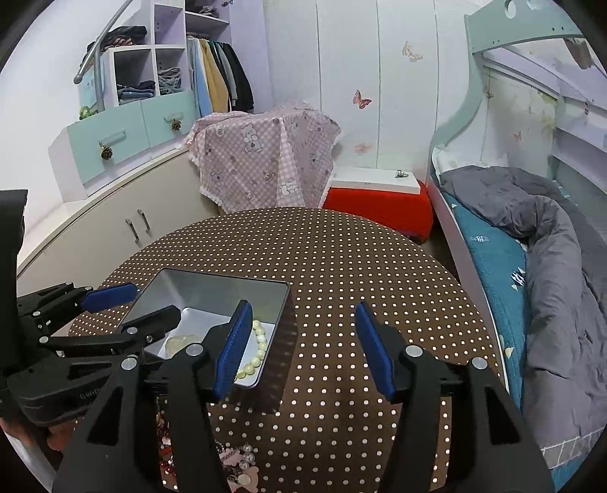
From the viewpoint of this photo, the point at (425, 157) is 137 cm away.
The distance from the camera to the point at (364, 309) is 11 cm.
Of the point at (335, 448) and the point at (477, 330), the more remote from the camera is the point at (477, 330).
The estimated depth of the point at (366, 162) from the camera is 152 cm.
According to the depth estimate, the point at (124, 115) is 62 cm from the camera.
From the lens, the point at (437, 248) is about 136 cm away.
